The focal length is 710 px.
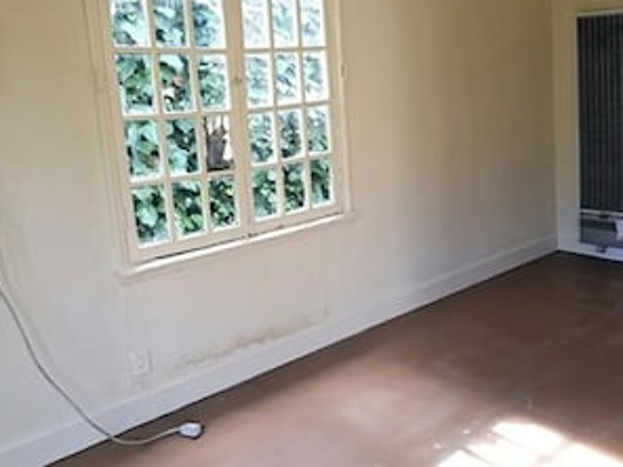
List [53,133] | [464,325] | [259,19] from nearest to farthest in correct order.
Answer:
1. [53,133]
2. [259,19]
3. [464,325]

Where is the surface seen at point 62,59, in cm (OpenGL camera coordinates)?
(-86, 62, -268)

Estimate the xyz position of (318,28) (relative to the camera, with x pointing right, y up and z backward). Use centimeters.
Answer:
(4, 98, -339)

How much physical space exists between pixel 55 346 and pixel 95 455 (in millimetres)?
438

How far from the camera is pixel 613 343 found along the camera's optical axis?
332cm

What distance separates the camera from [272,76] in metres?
3.25

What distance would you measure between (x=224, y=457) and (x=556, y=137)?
123 inches

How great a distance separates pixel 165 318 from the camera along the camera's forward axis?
3.08 meters

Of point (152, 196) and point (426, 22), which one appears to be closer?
point (152, 196)

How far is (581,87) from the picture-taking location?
441 centimetres

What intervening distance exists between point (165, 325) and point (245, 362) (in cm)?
45

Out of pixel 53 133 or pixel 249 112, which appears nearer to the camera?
pixel 53 133

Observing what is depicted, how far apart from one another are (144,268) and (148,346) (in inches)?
12.8

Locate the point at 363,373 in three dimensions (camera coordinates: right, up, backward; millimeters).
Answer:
(248, -637, -3310)

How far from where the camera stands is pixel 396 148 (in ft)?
12.4

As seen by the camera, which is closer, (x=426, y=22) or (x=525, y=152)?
(x=426, y=22)

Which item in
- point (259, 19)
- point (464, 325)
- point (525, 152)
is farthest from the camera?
point (525, 152)

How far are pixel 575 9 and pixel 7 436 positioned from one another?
3.84 meters

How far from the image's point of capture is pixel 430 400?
3.00 metres

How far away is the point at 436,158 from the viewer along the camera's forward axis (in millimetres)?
4000

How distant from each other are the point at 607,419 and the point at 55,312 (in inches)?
82.8

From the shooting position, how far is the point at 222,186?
3.16 metres

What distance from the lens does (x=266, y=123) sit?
3264mm
